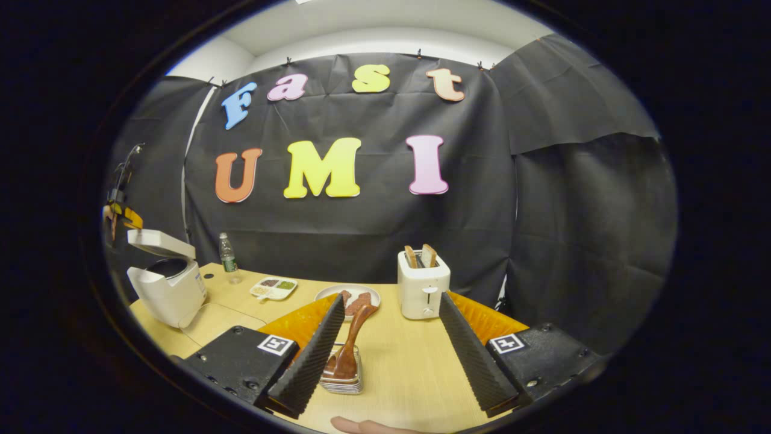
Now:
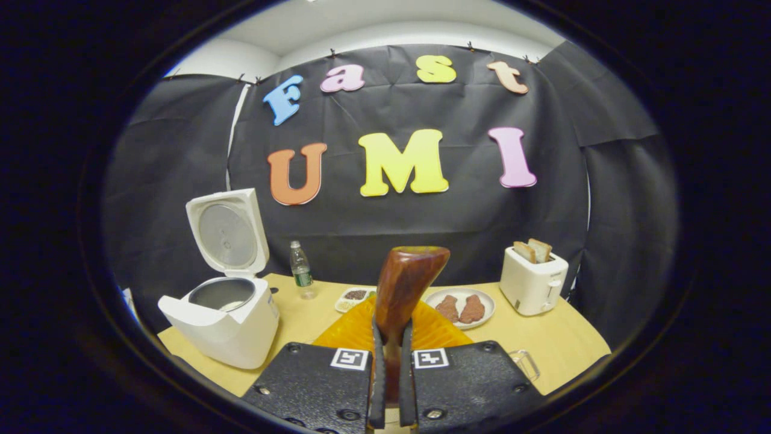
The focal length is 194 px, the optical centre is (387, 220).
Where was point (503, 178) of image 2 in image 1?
[412, 185]
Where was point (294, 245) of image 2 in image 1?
[222, 236]
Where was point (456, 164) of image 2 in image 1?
[370, 171]
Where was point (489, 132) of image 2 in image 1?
[407, 141]
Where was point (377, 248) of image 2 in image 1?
[297, 245]
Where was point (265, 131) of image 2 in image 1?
[218, 133]
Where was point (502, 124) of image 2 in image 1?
[423, 132]
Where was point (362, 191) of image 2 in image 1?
[285, 194]
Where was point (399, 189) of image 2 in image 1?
[315, 193]
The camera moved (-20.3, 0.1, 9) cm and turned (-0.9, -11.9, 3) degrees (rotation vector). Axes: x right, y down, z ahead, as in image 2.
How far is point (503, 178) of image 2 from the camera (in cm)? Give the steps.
Same point in image 1: (412, 185)
Lens distortion: too large to triangulate
Estimated depth ≈ 67.1 cm
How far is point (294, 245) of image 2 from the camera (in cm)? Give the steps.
Same point in image 1: (222, 236)
Lens distortion: too large to triangulate
Estimated depth ≈ 57.1 cm
